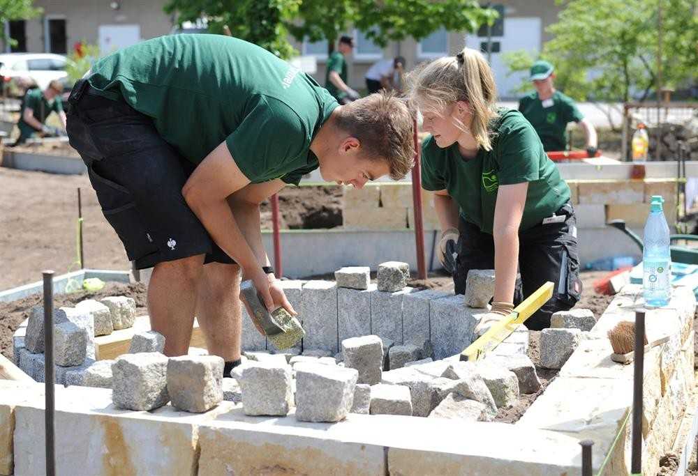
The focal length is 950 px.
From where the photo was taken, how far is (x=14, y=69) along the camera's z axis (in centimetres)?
2494

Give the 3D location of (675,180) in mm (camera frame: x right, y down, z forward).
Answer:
(2535, -445, 7398)

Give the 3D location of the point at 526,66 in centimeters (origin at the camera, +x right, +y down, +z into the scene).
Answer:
(324, -313, 1738)

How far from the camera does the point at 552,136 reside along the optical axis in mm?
8477

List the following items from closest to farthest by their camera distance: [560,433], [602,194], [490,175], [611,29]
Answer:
1. [560,433]
2. [490,175]
3. [602,194]
4. [611,29]

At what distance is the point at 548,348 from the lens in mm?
3797

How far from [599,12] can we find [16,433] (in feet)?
51.2

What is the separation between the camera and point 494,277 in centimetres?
409

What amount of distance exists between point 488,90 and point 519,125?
0.21 m

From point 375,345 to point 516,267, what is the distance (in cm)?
64

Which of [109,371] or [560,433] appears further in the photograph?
[109,371]

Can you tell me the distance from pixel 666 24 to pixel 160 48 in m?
14.5

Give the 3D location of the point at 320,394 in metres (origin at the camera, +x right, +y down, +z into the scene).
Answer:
(-0.08, 0.43, 2.60)

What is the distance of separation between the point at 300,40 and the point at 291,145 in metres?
11.9

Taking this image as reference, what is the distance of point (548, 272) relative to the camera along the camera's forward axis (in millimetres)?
4418

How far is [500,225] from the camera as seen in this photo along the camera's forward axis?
3.75m

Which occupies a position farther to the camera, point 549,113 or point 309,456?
point 549,113

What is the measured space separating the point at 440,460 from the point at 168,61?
1.70m

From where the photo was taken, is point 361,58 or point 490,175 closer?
point 490,175

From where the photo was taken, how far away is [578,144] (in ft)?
54.9

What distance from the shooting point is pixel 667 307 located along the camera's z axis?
12.2ft

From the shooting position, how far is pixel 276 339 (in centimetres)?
365

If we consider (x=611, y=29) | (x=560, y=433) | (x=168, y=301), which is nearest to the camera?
(x=560, y=433)
